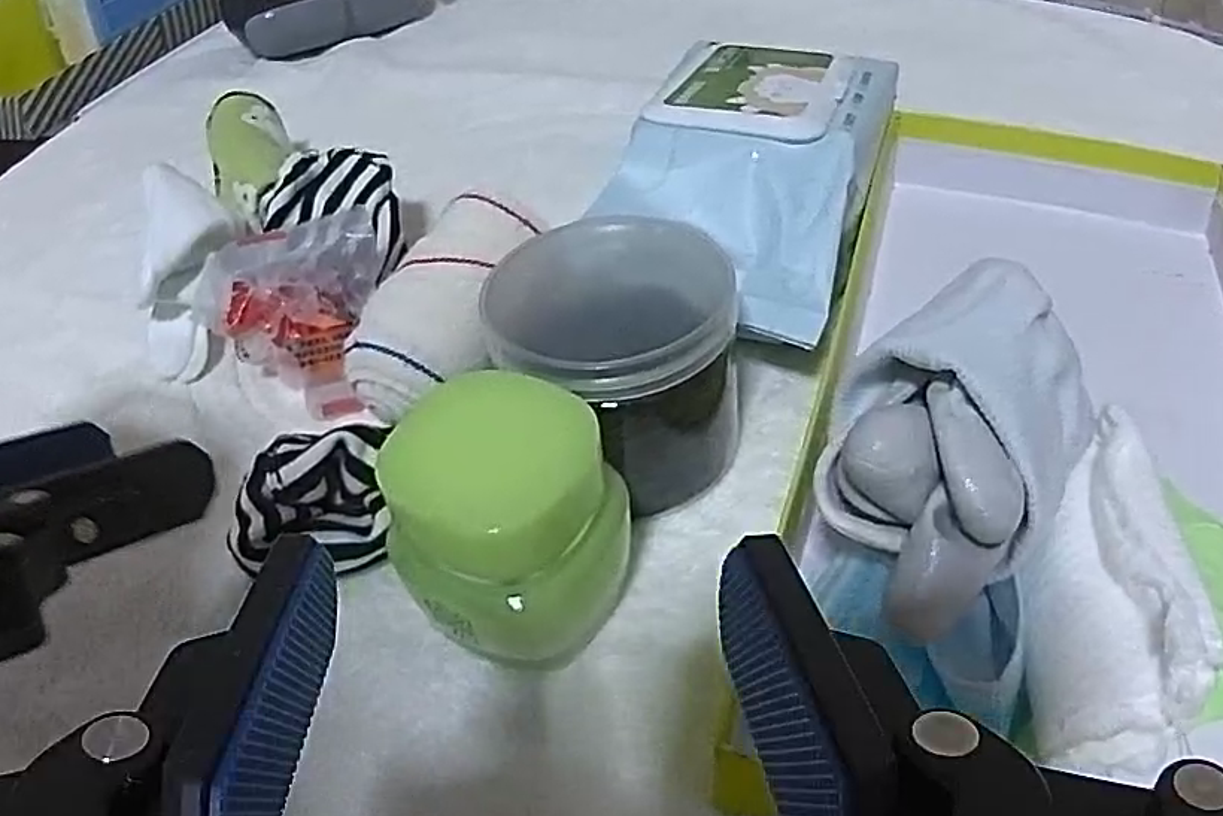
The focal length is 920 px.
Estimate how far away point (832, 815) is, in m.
0.071
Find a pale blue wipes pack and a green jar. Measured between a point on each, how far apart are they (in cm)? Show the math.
Pale blue wipes pack: at (749, 178), depth ≈ 27.8 cm
Green jar: at (503, 536), depth ≈ 18.9 cm
Difference across the image ≈ 11.7 cm
Depth difference = 27.8 - 18.9 = 8.9 cm
Total distance = √(difference across the image² + depth difference²) = √(11.7² + 8.9²) = 14.7 cm
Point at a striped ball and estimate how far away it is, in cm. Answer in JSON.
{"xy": [309, 498], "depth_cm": 25.0}
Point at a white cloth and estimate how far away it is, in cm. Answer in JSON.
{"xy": [1122, 595], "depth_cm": 15.6}
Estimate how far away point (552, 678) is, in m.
0.219
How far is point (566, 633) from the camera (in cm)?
21.2
